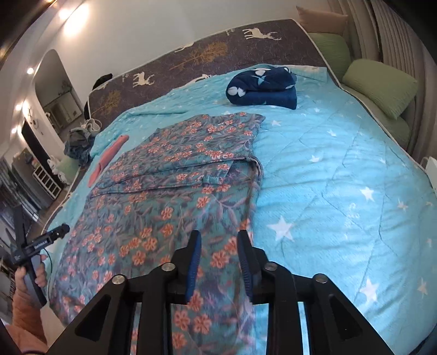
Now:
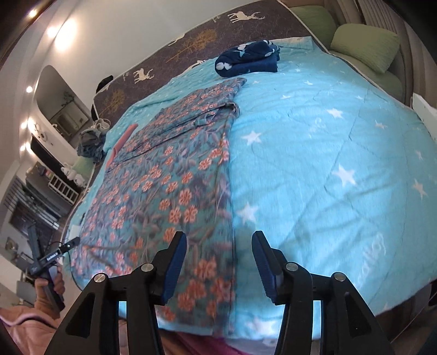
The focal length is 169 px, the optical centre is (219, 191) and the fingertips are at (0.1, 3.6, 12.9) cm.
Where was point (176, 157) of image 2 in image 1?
[177, 230]
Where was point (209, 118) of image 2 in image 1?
[222, 176]
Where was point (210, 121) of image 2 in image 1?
[223, 181]
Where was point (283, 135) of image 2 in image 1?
[318, 233]
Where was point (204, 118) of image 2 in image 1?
[216, 177]
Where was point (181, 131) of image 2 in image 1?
[183, 183]
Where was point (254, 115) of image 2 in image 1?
[285, 190]
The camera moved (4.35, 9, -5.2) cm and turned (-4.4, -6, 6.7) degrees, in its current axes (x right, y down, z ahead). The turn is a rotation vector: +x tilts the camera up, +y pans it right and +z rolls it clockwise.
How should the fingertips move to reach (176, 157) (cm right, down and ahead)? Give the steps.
Same point in image 1: (177, 230)
Lens distortion: small
Corrected for the turn = (177, 230) rotated by (4.4, 6, -6.7) degrees = (200, 219)
Shift in y = 219 - 157 = 62 px
Pixels from centre = 219 - 191 = 28 px
Depth = (focal length * move down - pixels from centre * move ahead) / shift = (169 * 9 - 28 * (-5.2)) / 62 = (1521 - (-145.6)) / 62 = 1666.6 / 62 = 26.9 cm
Right of the camera ≈ -7.2 cm
Down from the camera ≈ -5.6 cm
From the fingertips = (right, down, depth) - fingertips = (-7.2, -5.6, 26.9) - (0.1, 3.6, 12.9) = (-7.3, -9.2, 14.0) cm
Between the fingers? no
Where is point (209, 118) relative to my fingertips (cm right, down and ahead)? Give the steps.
Same point in image 1: (222, 176)
Lens distortion: too large to triangulate
Estimated depth ≈ 28.5 cm
Right of the camera ≈ -1.9 cm
Down from the camera ≈ -13.0 cm
From the fingertips = (right, down, depth) - fingertips = (-1.9, -13.0, 28.5) - (0.1, 3.6, 12.9) = (-2.0, -16.6, 15.6) cm
Between the fingers? no
